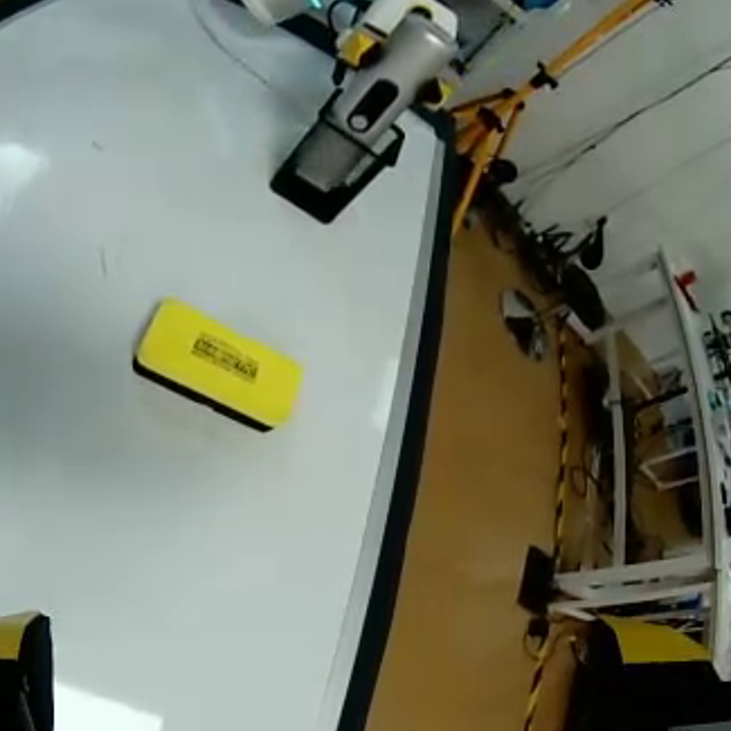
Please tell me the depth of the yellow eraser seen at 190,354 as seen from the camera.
29.3 centimeters.
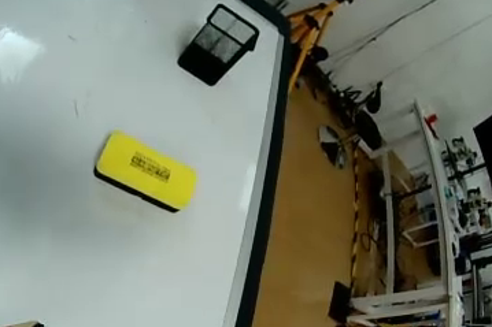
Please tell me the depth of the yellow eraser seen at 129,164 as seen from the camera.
29.3 centimeters.
